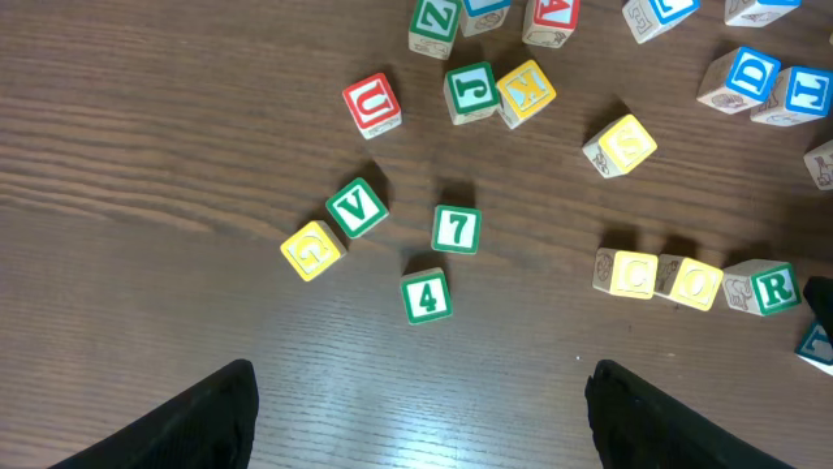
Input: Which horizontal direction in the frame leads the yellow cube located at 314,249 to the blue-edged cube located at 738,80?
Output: right
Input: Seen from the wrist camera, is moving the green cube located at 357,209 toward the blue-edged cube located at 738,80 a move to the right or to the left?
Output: right
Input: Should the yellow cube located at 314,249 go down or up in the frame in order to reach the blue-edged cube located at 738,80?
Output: up
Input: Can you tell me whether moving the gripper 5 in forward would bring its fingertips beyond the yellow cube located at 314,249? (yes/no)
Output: no
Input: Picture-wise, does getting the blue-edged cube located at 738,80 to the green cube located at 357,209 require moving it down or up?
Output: down
